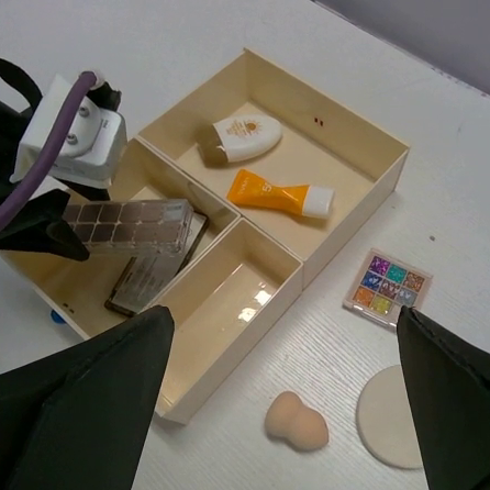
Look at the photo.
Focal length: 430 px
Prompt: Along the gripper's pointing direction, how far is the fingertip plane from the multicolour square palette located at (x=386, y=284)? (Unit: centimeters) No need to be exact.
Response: 18

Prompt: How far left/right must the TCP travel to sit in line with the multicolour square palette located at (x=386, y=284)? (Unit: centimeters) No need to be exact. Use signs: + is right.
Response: 9

